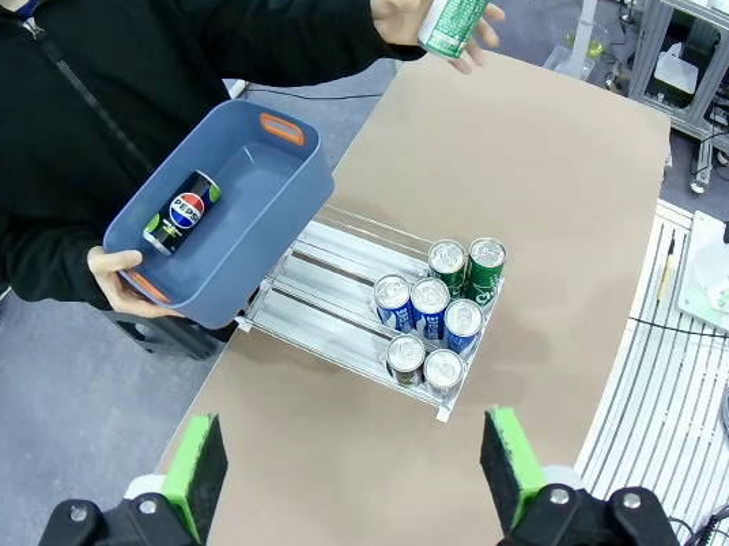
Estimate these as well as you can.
**Camera distance of the Pepsi can at [185, 211] in centimetres? Roughly is fine. Reply in plain English.**
The camera is 61 centimetres from the Pepsi can at [185, 211].

**Camera distance of the point at [365, 106] in centimetres? Roughly is fine. Reply in plain English.**
The camera is 216 centimetres from the point at [365, 106].

**Camera distance of the point at [565, 98] in centimetres? Roughly is fine. Reply in plain English.**
The camera is 93 centimetres from the point at [565, 98].

